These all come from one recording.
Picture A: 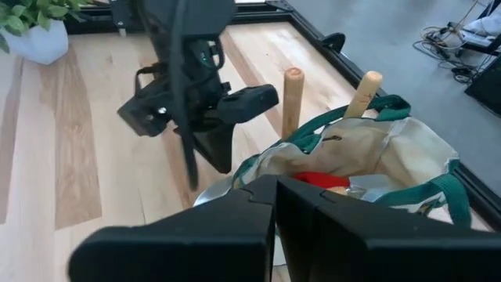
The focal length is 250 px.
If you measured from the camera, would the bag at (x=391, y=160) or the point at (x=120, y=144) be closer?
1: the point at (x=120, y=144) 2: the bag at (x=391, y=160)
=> 2
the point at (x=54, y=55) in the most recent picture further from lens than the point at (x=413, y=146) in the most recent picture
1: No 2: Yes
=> 2
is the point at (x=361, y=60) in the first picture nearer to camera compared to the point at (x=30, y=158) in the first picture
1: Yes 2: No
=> 2
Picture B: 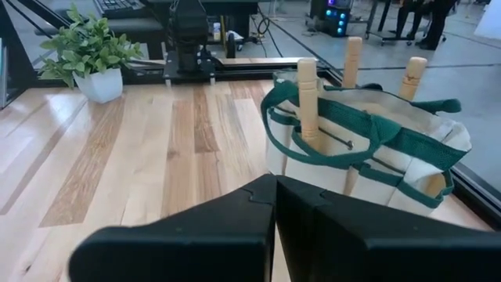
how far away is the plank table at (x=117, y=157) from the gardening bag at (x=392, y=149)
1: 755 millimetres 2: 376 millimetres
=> 2
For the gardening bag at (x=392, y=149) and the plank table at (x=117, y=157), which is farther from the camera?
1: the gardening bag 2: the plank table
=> 2
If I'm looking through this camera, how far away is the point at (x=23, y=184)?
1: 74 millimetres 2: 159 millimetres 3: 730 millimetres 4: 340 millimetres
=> 4
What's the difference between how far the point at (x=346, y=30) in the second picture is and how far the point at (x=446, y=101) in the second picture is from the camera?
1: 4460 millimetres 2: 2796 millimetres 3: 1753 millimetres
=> 1
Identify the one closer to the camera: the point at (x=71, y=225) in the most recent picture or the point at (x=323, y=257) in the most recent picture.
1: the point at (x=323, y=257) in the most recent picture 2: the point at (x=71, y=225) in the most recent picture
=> 1
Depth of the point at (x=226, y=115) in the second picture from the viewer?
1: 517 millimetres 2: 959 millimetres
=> 1
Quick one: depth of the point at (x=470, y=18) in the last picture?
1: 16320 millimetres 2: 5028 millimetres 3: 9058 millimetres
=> 2
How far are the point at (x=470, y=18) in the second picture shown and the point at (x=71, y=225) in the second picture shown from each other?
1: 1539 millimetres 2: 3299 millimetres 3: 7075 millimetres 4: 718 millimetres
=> 3
